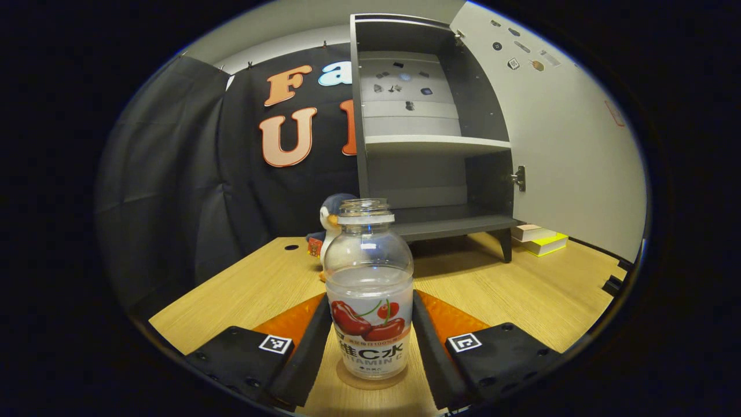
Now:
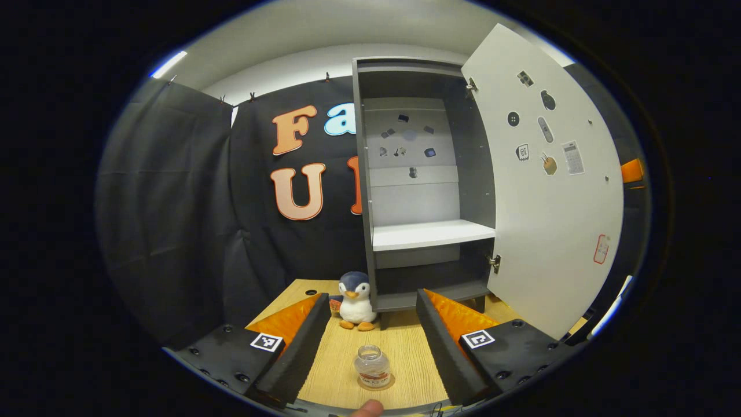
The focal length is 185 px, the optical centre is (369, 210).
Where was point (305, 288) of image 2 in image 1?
[285, 244]
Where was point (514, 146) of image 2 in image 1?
[505, 62]
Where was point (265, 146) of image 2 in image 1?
[257, 102]
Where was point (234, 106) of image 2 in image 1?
[231, 75]
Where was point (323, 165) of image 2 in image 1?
[314, 109]
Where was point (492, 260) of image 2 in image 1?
[515, 176]
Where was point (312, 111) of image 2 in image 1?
[308, 69]
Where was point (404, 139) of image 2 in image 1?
[399, 80]
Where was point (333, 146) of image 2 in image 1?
[326, 95]
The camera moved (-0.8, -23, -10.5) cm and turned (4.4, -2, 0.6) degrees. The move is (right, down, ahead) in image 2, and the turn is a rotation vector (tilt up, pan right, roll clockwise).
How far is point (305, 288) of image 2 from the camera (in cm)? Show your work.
In image 1: (285, 244)
Lens distortion: too large to triangulate
Depth ≈ 86.5 cm
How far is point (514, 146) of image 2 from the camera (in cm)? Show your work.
In image 1: (505, 62)
Lens distortion: too large to triangulate
Depth ≈ 30.1 cm
